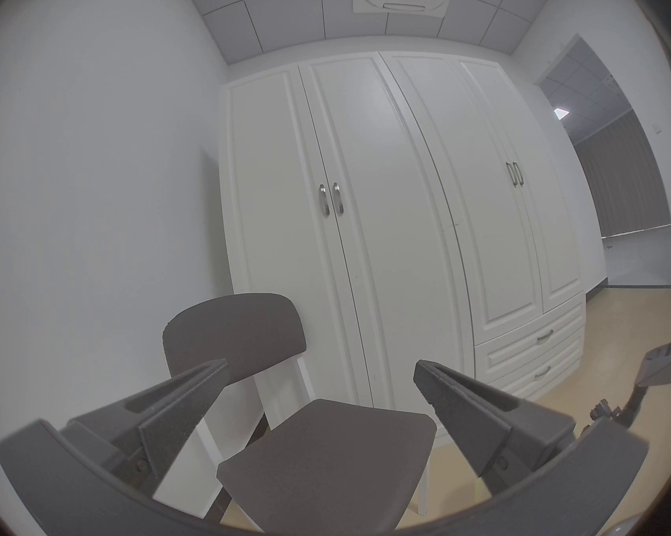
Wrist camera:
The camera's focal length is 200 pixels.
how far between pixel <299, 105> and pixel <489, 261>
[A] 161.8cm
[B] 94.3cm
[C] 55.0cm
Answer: [B] 94.3cm
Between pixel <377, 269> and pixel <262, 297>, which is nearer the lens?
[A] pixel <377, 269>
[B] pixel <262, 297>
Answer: [B] pixel <262, 297>
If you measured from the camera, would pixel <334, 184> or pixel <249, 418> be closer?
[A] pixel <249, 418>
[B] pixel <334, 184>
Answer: [B] pixel <334, 184>
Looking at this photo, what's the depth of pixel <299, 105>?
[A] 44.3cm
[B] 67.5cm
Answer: [B] 67.5cm
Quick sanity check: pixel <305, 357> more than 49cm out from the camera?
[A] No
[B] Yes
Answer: [B] Yes
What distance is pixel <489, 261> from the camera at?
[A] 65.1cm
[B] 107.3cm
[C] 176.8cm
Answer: [A] 65.1cm
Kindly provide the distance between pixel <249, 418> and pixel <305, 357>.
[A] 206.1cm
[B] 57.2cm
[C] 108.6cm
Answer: [B] 57.2cm
